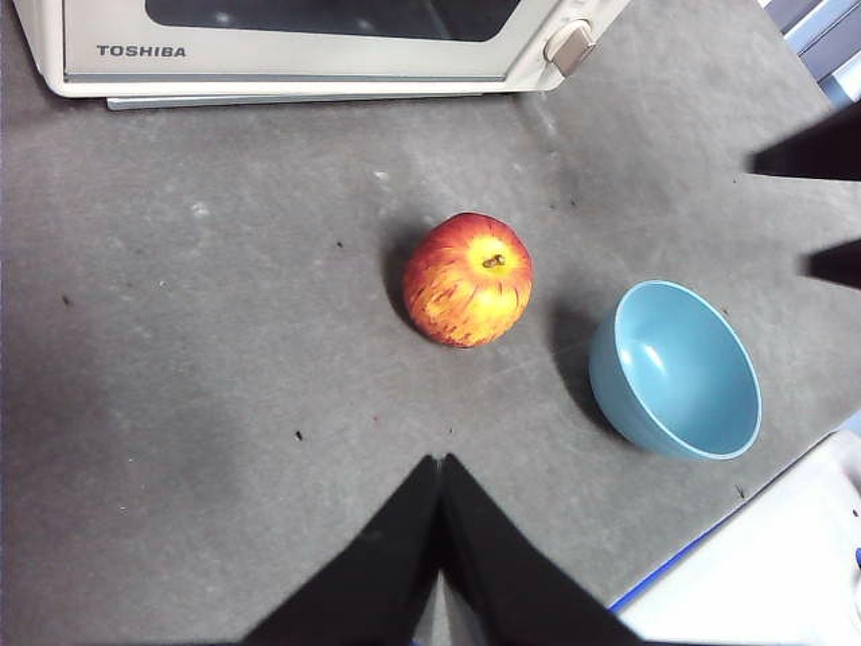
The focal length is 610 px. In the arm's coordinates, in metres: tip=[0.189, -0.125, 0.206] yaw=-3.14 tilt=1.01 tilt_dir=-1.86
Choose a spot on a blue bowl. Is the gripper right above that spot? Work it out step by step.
Blue bowl: pixel (670, 369)
Going straight down, the gripper lands at: (261, 615)
Gap right in the picture ≈ 0.261 m
Gap up in the picture ≈ 0.176 m
Picture right, in the arm's axes = (cos(yaw), sin(yaw)) = (cos(-3.14), sin(-3.14)) = (-1.000, -0.002)
Picture up, in the arm's axes = (-sin(yaw), cos(yaw)) = (0.002, -1.000)
Move = gap right × picture right + gap up × picture up = 0.261 × (-1.000, -0.002) + 0.176 × (0.002, -1.000) = (-0.261, -0.177) m
Target = tip + move = (0.189, -0.125) + (-0.261, -0.177) = (-0.072, -0.302) m
Length of the move = √((-0.261)² + (-0.177)²) = 0.315 m
Lined up (within 0.02 m)? 0.315 ≥ 0.02, so no
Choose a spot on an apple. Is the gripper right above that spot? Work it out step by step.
Apple: pixel (467, 276)
Going straight down, the gripper lands at: (261, 615)
Gap right in the picture ≈ 0.071 m
Gap up in the picture ≈ 0.162 m
Picture right, in the arm's axes = (cos(yaw), sin(yaw)) = (cos(-3.14), sin(-3.14)) = (-1.000, -0.002)
Picture up, in the arm's axes = (-sin(yaw), cos(yaw)) = (0.002, -1.000)
Move = gap right × picture right + gap up × picture up = 0.071 × (-1.000, -0.002) + 0.162 × (0.002, -1.000) = (-0.071, -0.162) m
Target = tip + move = (0.189, -0.125) + (-0.071, -0.162) = (0.118, -0.287) m
Length of the move = √((-0.071)² + (-0.162)²) = 0.177 m
Lined up (within 0.02 m)? 0.177 ≥ 0.02, so no
